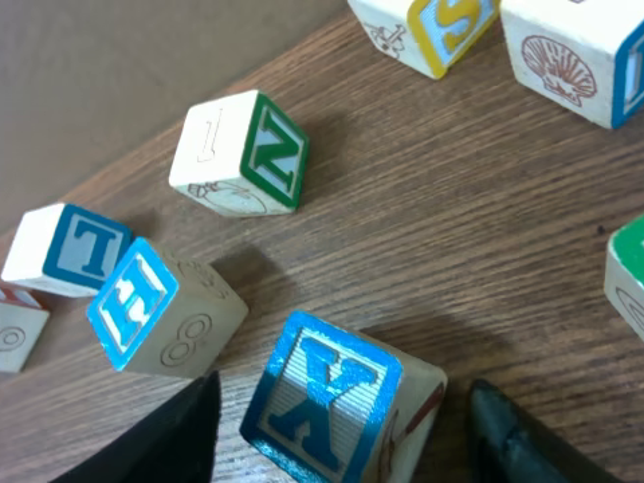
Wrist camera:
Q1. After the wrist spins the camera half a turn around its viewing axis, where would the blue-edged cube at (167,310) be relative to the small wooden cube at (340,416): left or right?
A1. right

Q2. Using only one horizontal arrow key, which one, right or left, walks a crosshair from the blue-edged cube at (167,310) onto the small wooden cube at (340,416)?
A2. right

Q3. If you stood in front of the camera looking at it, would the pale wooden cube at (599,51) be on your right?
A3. no

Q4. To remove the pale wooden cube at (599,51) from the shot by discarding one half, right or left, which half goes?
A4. right

